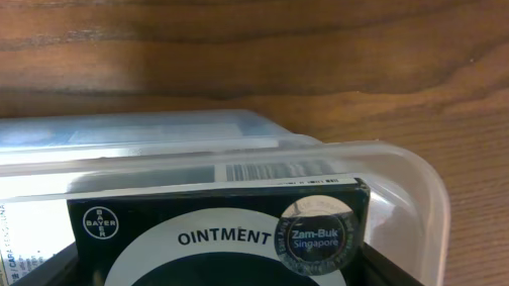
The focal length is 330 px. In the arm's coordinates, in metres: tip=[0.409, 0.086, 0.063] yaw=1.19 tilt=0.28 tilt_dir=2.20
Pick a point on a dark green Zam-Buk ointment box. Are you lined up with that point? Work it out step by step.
Dark green Zam-Buk ointment box: at (206, 237)
Where the gripper would land: (221, 255)
Gap right in the image ≈ -0.007 m
Gap up in the image ≈ 0.019 m
Image right, in the arm's axes = (cos(yaw), sin(yaw)) = (cos(1.19), sin(1.19)) = (0.372, 0.928)
Image up, in the arm's axes = (-sin(yaw), cos(yaw)) = (-0.928, 0.372)
Move = gap right * image right + gap up * image up = -0.007 * (0.372, 0.928) + 0.019 * (-0.928, 0.372) = (-0.020, 0.001) m
New position = tip + move = (0.409, 0.086) + (-0.020, 0.001) = (0.389, 0.087) m
Length of the move = sqrt((-0.020)^2 + 0.001^2) = 0.02002 m
Lined up (within 0.02 m)? 0.02002 >= 0.02, so no
